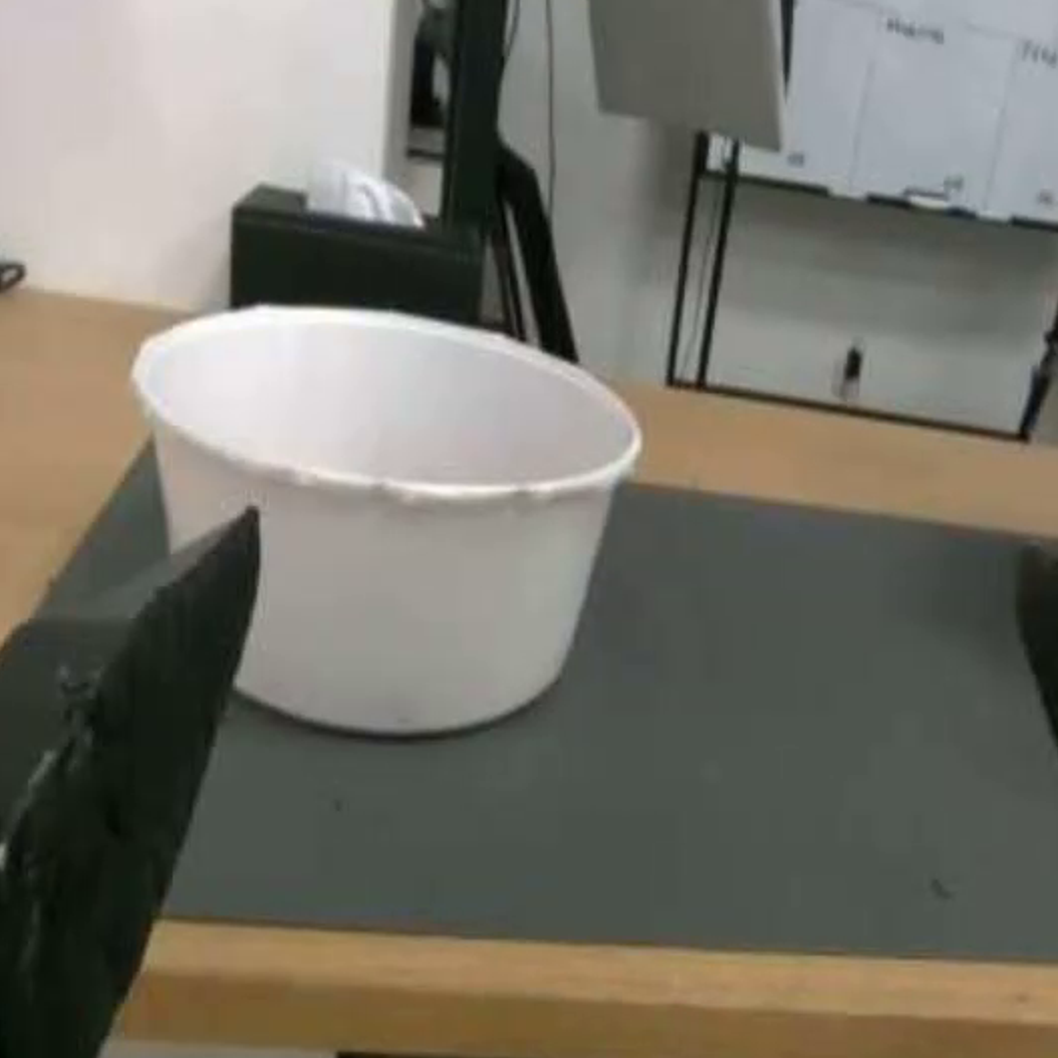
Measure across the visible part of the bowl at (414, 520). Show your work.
Actual size ≈ 18.2 cm
Edge pixels: (167, 520), (607, 520)
Apparent size = 607 - 167 = 440 px
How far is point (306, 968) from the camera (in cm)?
31.0
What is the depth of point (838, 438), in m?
0.89
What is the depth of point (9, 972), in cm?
7.5
